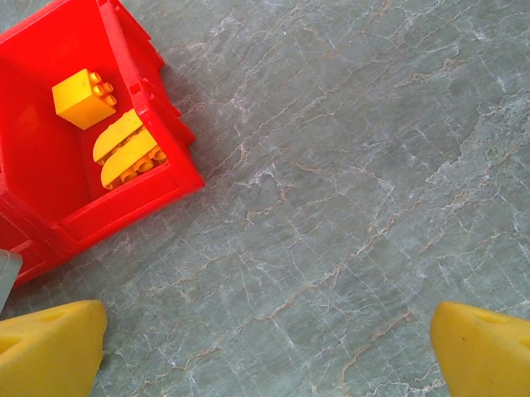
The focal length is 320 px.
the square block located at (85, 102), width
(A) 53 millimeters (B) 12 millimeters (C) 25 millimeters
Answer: A
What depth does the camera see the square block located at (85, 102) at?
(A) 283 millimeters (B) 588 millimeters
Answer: A
